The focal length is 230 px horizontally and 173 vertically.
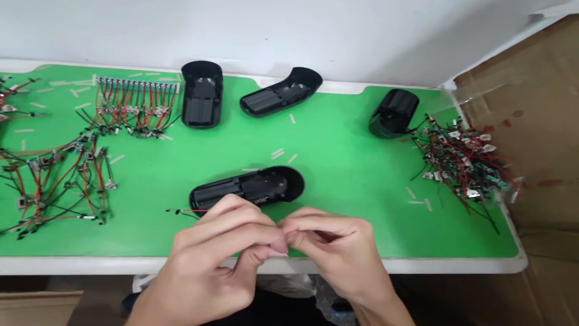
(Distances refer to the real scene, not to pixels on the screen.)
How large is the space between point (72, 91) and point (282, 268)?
0.452 meters

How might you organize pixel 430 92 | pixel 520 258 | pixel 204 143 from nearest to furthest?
pixel 204 143, pixel 520 258, pixel 430 92

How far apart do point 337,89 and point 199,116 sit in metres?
0.252

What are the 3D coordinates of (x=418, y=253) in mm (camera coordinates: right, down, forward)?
(163, 154, 319)

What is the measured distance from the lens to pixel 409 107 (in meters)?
0.385

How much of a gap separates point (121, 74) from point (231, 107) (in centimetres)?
19.0

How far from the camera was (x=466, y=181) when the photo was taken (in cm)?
36.6

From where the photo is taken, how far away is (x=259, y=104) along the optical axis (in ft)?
1.066

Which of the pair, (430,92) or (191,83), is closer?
(191,83)

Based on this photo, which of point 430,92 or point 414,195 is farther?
point 430,92

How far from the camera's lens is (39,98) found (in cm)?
28.8

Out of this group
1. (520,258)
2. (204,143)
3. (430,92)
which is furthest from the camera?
(430,92)

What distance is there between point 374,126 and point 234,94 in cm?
23.6

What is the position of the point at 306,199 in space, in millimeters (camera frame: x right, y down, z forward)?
(22, 66, 318)

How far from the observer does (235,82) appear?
1.212 ft

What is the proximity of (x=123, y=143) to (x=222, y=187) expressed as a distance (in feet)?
0.569

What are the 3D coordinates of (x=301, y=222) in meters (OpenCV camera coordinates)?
(0.010, 0.069, 0.204)

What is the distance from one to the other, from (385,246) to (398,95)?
1.009ft

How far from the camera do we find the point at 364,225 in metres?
0.221

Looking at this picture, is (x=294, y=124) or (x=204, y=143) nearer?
(x=204, y=143)

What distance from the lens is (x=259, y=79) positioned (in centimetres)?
38.1

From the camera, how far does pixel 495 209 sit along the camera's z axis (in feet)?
1.202

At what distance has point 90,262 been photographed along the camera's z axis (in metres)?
0.242
